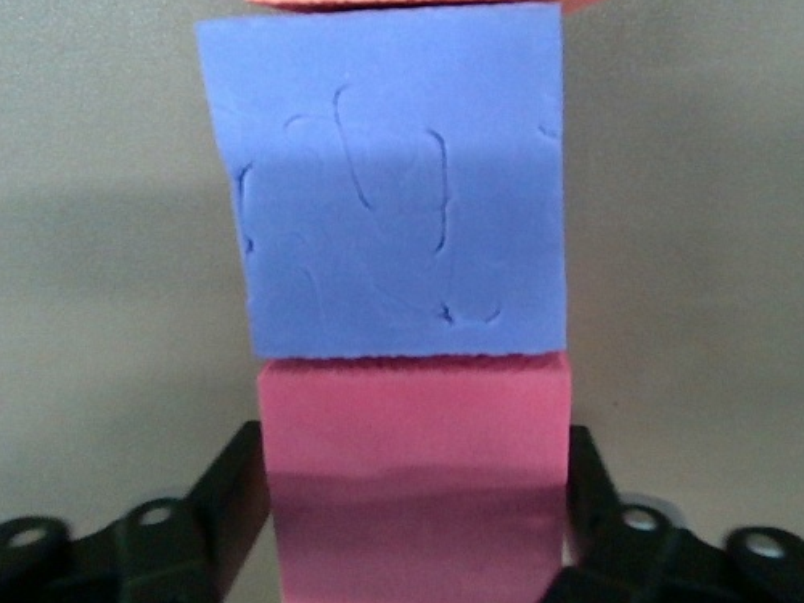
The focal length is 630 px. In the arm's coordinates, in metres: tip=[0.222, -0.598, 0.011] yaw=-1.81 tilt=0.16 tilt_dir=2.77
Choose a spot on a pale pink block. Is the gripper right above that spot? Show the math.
Pale pink block: at (420, 470)
Where the gripper would land: (416, 467)
Error right in the picture ≈ 0.004 m
Error up in the picture ≈ 0.021 m
Picture right, in the arm's axes = (cos(yaw), sin(yaw)) = (cos(-1.81), sin(-1.81)) = (-0.237, -0.972)
Picture up, in the arm's axes = (-sin(yaw), cos(yaw)) = (0.972, -0.237)
Move = error right × picture right + error up × picture up = 0.004 × (-0.237, -0.972) + 0.021 × (0.972, -0.237) = (0.019, -0.009) m
Goal = tip + move = (0.222, -0.598) + (0.019, -0.009) = (0.241, -0.607) m
Length of the move = √(0.019² + (-0.009)²) = 0.021 m
Lined up (within 0.02 m)? 0.021 ≥ 0.02, so no
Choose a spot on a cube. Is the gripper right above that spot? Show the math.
Cube: at (391, 137)
Where the gripper would land: (416, 467)
Error right in the picture ≈ 0.003 m
Error up in the picture ≈ 0.090 m
Picture right, in the arm's axes = (cos(yaw), sin(yaw)) = (cos(-1.81), sin(-1.81)) = (-0.237, -0.972)
Picture up, in the arm's axes = (-sin(yaw), cos(yaw)) = (0.972, -0.237)
Move = error right × picture right + error up × picture up = 0.003 × (-0.237, -0.972) + 0.090 × (0.972, -0.237) = (0.087, -0.024) m
Goal = tip + move = (0.222, -0.598) + (0.087, -0.024) = (0.309, -0.622) m
Length of the move = √(0.087² + (-0.024)²) = 0.090 m
Lined up (within 0.02 m)? 0.090 ≥ 0.02, so no
